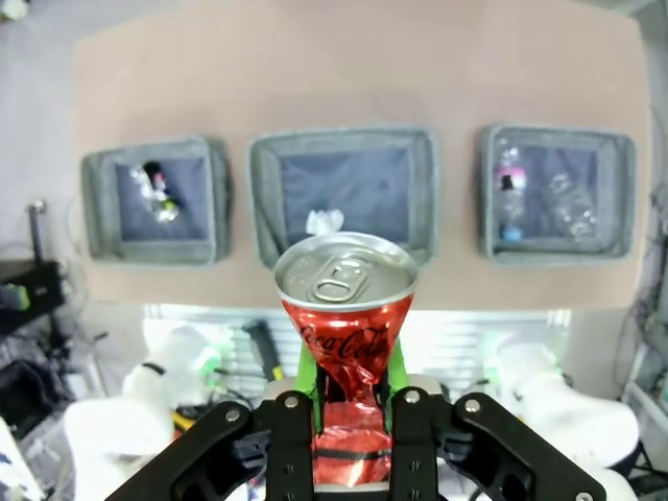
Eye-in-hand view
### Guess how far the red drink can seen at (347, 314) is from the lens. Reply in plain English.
I'd estimate 0.109 m.

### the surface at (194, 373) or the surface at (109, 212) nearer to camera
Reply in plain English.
The surface at (109, 212), I think.

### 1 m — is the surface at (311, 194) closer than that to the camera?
yes

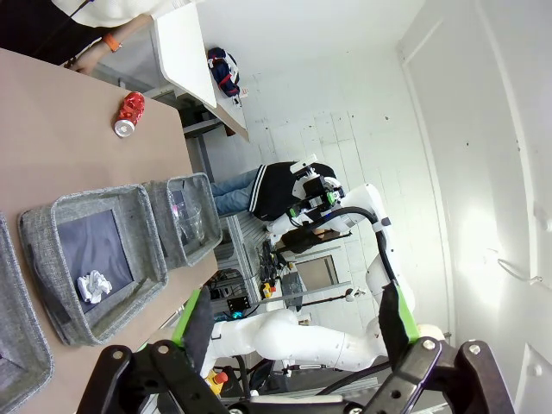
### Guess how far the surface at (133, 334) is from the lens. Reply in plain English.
I'd estimate 0.564 m.

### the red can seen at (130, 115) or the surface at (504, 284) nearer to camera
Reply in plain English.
The red can seen at (130, 115), I think.

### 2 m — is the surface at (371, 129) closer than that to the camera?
no

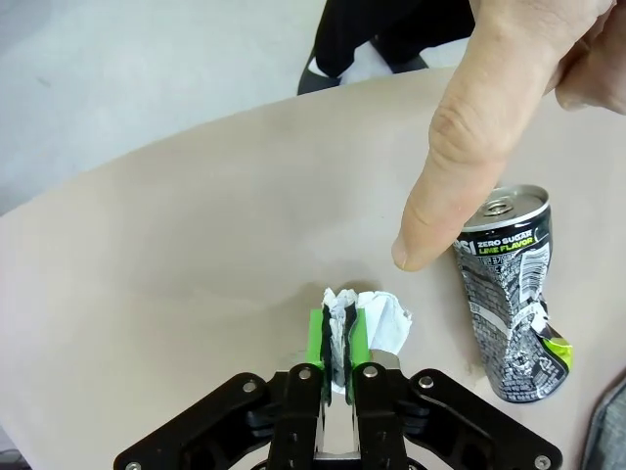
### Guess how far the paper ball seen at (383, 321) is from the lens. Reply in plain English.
I'd estimate 0.156 m.

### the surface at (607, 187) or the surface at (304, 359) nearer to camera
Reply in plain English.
The surface at (304, 359), I think.

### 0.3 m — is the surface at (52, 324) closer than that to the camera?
yes

